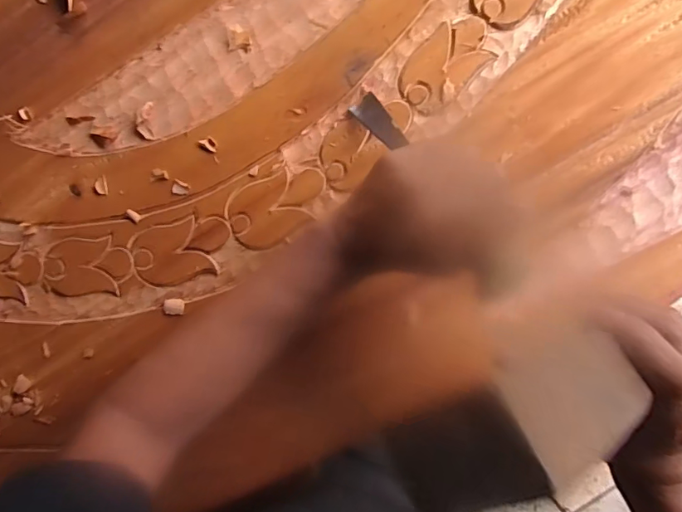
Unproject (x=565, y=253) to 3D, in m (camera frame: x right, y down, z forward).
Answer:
(0.179, -0.003, 0.434)

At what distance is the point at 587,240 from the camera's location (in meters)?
0.438

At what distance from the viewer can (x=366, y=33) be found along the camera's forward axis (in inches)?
16.54

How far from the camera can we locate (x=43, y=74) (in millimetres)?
407

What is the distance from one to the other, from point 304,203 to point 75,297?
0.237m

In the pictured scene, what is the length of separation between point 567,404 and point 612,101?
326mm

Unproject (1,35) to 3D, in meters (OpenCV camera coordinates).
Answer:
(-0.328, -0.213, 0.405)

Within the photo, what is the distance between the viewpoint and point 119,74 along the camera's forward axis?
0.410 metres

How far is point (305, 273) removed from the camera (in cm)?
37.2

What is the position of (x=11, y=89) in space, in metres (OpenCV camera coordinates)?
(-0.315, -0.160, 0.404)

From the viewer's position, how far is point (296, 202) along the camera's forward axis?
42.8 centimetres

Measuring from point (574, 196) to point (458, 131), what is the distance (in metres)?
0.108

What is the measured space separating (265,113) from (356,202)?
0.126 meters

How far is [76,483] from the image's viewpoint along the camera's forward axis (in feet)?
0.912

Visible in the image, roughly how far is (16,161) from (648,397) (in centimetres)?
50.4

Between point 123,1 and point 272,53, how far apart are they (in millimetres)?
148

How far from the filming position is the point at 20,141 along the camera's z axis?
0.407m

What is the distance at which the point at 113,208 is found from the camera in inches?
16.50
